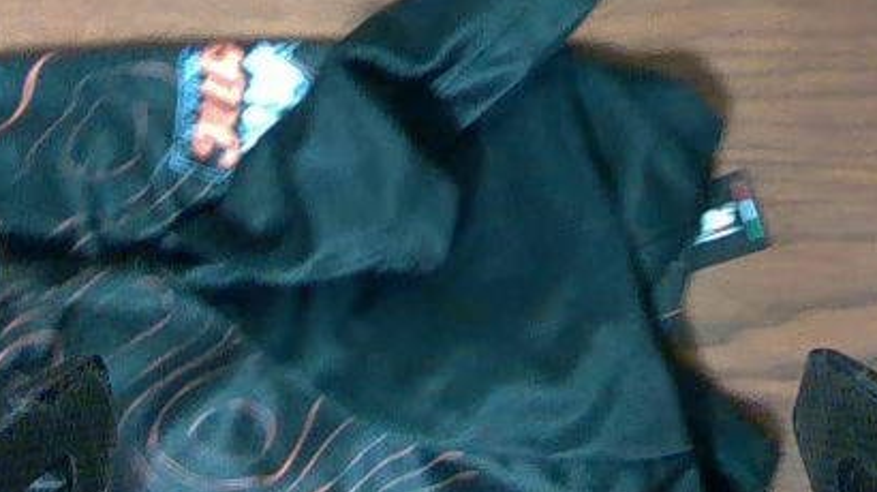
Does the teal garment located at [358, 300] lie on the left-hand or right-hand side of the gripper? Left.
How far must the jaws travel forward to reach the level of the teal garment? 13.6 centimetres.
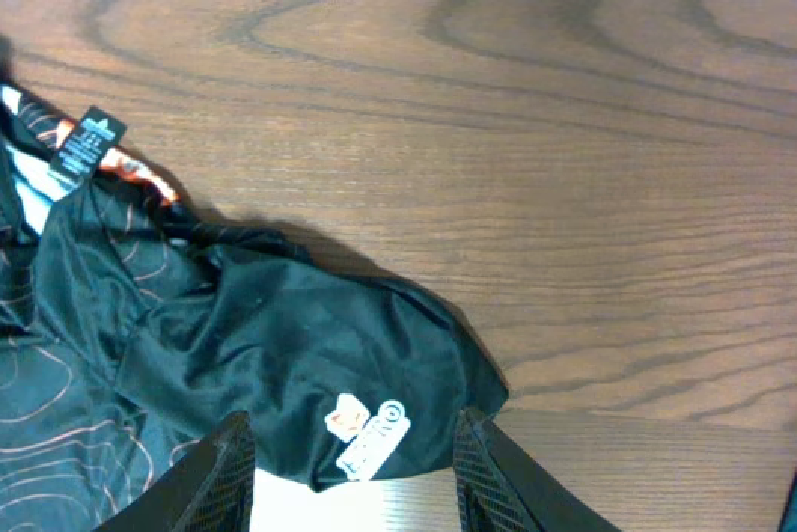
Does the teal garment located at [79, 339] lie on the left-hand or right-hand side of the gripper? Left.
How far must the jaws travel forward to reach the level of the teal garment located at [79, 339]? 21.4 centimetres.
